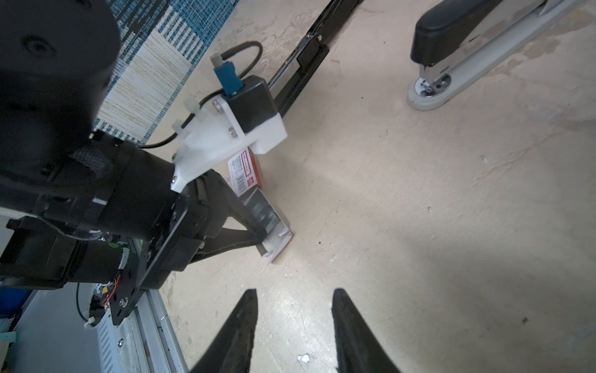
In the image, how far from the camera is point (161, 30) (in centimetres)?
54.1

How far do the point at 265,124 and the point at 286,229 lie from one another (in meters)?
0.111

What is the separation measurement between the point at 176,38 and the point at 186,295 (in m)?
0.612

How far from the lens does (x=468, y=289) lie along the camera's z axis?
0.139 m

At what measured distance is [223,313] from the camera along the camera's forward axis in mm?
231

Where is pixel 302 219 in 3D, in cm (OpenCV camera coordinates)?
(0.9, 3.6, 22.2)

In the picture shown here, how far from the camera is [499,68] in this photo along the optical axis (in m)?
0.178

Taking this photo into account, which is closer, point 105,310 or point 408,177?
point 408,177

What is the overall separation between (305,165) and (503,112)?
0.176m

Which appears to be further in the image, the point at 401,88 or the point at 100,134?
the point at 401,88

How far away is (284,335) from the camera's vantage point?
189 mm

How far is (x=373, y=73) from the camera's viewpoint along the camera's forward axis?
24.4cm

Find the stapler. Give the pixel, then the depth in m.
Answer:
(483, 42), 0.189 m

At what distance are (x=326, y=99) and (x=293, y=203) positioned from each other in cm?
13.1

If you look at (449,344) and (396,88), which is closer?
(449,344)

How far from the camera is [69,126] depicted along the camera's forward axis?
3.44 inches

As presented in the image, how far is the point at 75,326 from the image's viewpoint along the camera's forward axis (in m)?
0.380

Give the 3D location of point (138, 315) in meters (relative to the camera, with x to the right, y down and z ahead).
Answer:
(-0.230, 0.181, 0.308)
